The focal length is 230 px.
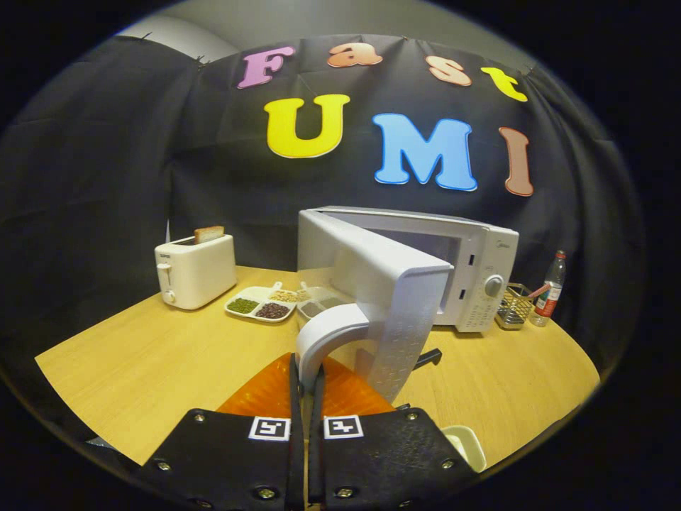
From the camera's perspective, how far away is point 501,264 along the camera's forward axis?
1.119 feet

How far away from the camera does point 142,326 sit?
0.32 meters

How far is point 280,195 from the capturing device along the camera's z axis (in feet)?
2.45

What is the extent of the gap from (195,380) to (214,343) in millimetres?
99

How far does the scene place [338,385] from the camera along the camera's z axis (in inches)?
4.07

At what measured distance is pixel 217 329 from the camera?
372mm

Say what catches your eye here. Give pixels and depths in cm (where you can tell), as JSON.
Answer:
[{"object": "orange ribbed dish", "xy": [266, 394], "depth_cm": 8.8}, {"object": "black handle", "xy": [428, 358]}, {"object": "wire basket", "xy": [514, 305]}, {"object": "white microwave", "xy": [477, 277], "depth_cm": 35.9}, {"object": "bread slice", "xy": [208, 233], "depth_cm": 47.6}, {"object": "bottle", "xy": [550, 291]}]

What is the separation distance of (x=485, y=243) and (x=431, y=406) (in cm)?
29.6

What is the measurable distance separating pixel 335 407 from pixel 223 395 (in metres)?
0.24

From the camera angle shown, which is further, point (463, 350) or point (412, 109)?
point (412, 109)

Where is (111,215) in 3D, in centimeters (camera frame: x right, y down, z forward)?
(-74.0, -17.0, 47.2)

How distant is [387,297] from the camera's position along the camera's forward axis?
0.10 meters

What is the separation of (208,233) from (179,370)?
13.96 inches

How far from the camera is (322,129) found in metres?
0.68

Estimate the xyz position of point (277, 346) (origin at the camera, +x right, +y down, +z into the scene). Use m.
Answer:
(-0.101, 0.175, 0.351)

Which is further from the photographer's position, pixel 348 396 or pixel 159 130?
pixel 159 130

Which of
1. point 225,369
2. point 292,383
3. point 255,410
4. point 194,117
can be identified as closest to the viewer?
point 255,410

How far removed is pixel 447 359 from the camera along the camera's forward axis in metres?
0.33
